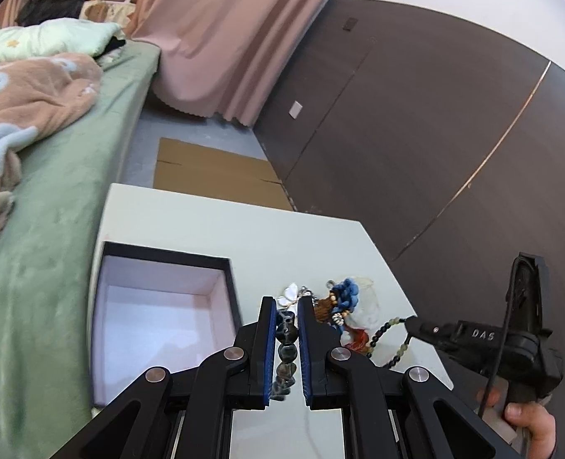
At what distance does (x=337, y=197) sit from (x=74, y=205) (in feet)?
3.11

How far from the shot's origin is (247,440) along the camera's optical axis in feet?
0.49

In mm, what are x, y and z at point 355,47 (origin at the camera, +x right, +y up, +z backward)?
(354, 903, -988)

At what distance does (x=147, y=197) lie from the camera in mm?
280

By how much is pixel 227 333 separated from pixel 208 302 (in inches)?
2.14

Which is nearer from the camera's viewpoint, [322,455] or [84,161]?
[322,455]

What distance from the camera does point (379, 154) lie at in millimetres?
875

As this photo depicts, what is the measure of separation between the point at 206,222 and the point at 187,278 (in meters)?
0.12

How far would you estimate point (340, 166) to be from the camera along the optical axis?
1.04 m

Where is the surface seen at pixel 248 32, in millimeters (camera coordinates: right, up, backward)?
(-197, 1125, -1130)

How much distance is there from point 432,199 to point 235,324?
73.4 cm

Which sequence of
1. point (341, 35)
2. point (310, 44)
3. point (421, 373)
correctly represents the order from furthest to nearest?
point (310, 44), point (341, 35), point (421, 373)

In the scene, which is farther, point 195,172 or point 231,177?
point 231,177

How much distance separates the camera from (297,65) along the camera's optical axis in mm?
1392

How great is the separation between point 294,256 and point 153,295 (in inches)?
7.51

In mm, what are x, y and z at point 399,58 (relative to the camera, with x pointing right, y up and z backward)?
(473, 702, -788)

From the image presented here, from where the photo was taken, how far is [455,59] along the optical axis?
587 millimetres

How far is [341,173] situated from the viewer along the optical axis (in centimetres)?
102.9

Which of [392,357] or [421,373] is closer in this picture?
[421,373]

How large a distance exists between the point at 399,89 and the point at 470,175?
0.45 m

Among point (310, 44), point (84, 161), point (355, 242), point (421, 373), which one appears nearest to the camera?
point (421, 373)

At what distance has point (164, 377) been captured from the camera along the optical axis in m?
0.06

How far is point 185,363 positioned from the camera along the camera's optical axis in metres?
0.18
